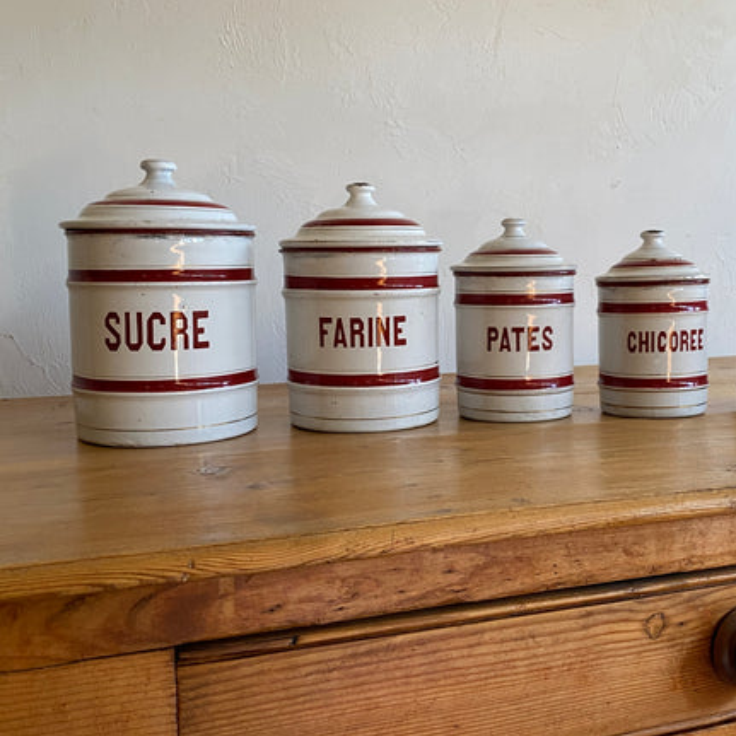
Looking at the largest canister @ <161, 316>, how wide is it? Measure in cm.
Around 13.1 cm, I'd say.
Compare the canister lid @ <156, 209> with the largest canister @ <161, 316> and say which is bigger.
In real life, the largest canister.
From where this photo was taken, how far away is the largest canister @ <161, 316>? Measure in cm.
I'd say 91.1 cm.
